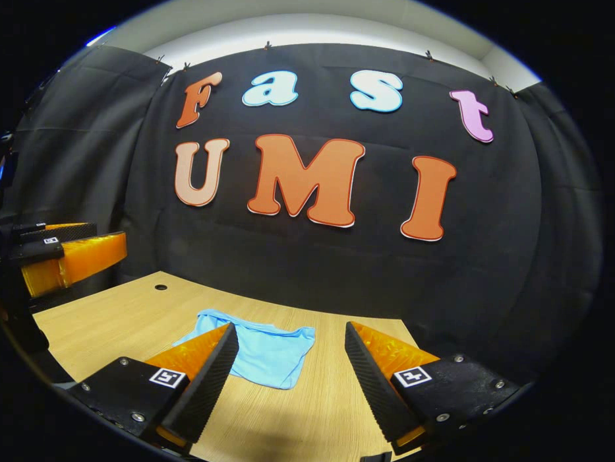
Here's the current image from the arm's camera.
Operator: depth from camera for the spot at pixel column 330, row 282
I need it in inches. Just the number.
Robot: 27.1
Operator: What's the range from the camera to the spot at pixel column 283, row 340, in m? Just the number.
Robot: 0.476
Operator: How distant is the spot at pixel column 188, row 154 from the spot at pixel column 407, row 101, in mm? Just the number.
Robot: 874
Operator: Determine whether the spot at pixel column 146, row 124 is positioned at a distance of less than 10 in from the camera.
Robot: No
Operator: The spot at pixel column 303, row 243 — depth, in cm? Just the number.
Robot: 67.7
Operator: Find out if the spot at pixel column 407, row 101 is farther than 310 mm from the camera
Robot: Yes
